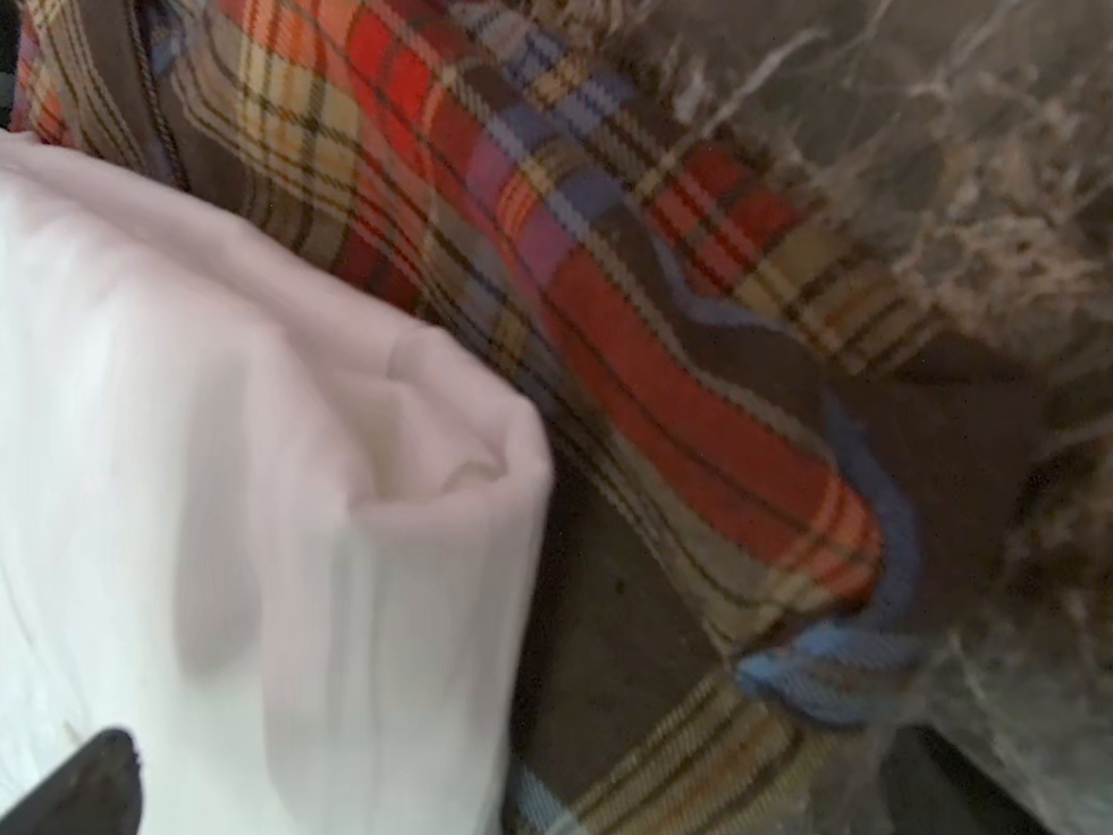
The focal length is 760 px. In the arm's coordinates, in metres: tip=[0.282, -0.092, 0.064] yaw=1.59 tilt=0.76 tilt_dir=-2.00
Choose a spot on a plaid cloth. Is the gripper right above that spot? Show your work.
Plaid cloth: pixel (458, 123)
Where the gripper would land: (707, 610)
Error right in the image ≈ -0.019 m
Error up in the image ≈ 0.075 m
Image right, in the arm's axes = (cos(yaw), sin(yaw)) = (cos(1.59), sin(1.59)) = (-0.019, 1.000)
Image up, in the arm's axes = (-sin(yaw), cos(yaw)) = (-1.000, -0.019)
Move = error right × image right + error up × image up = -0.019 × (-0.019, 1.000) + 0.075 × (-1.000, -0.019) = (-0.075, -0.020) m
New position = tip + move = (0.282, -0.092) + (-0.075, -0.020) = (0.207, -0.112) m
Length of the move = √((-0.075)² + (-0.020)²) = 0.078 m
Lined up (within 0.02 m)? 0.078 ≥ 0.02, so no
